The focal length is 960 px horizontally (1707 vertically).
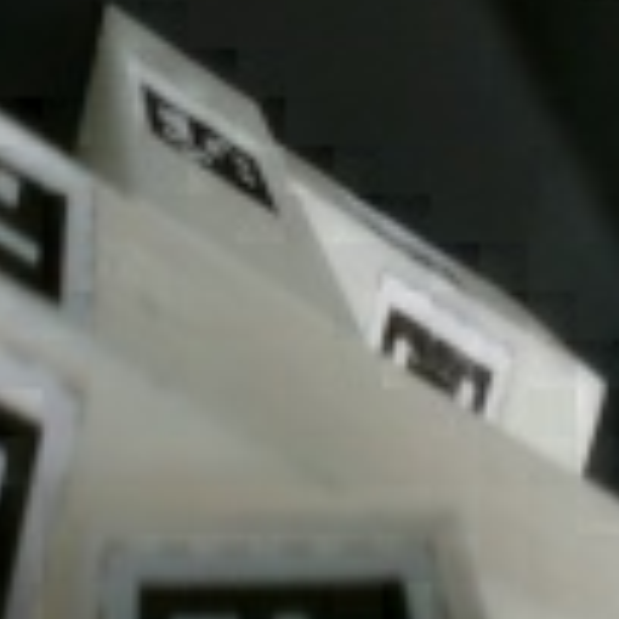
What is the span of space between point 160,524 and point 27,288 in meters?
0.020

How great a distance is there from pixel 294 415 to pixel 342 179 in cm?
7.7

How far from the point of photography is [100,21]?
16.8 cm

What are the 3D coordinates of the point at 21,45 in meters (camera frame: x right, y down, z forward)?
(-0.051, -0.026, 0.165)

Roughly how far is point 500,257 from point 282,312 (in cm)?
8.1

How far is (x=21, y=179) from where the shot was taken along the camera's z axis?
110mm

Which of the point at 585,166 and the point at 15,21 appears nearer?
the point at 15,21

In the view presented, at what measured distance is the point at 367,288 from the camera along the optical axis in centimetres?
18.6

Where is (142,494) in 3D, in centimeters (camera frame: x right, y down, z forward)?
(-1.7, 1.1, 9.9)

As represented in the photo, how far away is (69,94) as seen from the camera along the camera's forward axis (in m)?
0.169

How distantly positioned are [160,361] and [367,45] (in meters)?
0.089

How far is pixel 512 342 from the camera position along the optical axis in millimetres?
196

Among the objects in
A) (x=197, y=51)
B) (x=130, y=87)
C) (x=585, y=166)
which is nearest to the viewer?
(x=130, y=87)

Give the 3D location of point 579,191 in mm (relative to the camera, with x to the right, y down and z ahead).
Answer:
(53, -13, 197)

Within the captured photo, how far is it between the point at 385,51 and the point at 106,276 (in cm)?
8.7

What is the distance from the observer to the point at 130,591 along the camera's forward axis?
0.079 meters

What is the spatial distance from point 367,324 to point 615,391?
0.056m

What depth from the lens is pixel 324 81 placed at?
0.590 ft

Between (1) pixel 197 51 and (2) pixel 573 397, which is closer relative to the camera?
(1) pixel 197 51

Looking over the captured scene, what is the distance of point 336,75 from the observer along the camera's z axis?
180 mm

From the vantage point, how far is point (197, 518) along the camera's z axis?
101 millimetres

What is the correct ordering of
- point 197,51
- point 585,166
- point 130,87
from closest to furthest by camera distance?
point 130,87 < point 197,51 < point 585,166
